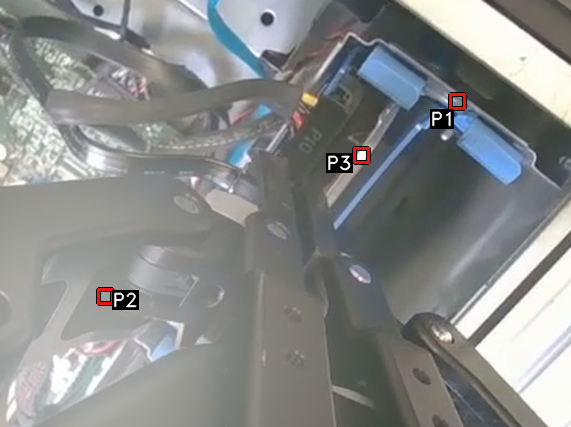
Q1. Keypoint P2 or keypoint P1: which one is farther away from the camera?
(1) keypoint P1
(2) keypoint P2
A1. (1) keypoint P1

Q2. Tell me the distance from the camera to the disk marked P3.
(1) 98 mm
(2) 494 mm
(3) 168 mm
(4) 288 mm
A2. (3) 168 mm

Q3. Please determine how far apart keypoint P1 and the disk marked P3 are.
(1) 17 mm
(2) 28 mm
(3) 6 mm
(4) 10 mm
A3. (2) 28 mm

